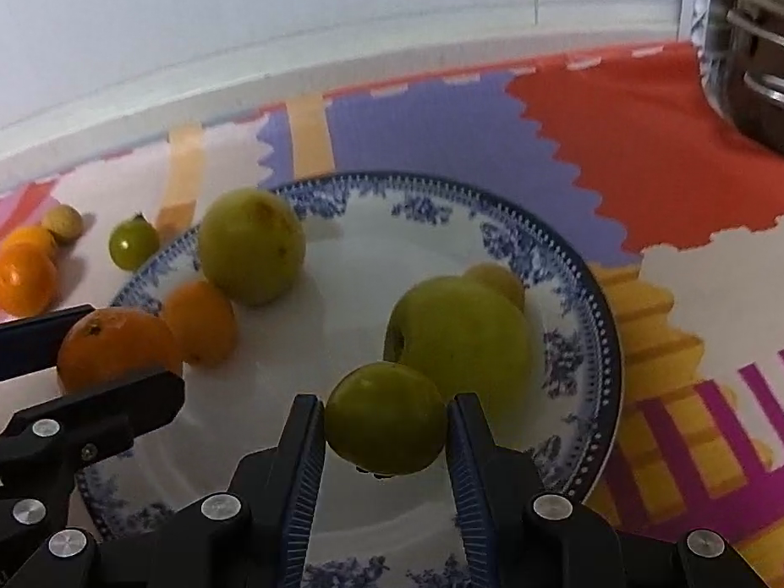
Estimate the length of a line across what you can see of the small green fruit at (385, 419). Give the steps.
Actual span ≈ 2.6 cm
Edges: (385, 362), (385, 475)
Span in pixels = 475 − 362 = 113 px
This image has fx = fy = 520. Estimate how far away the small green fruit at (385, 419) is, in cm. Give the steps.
Distance = focal length × actual span / span in pixels = 520 × 2.6 / 113 = 12.0 cm
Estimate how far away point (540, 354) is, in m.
0.18
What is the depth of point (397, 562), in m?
0.13
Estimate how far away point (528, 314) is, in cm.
19.7
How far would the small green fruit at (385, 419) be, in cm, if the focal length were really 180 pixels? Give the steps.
Distance = focal length × actual span / span in pixels = 180 × 2.6 / 113 = 4.1 cm
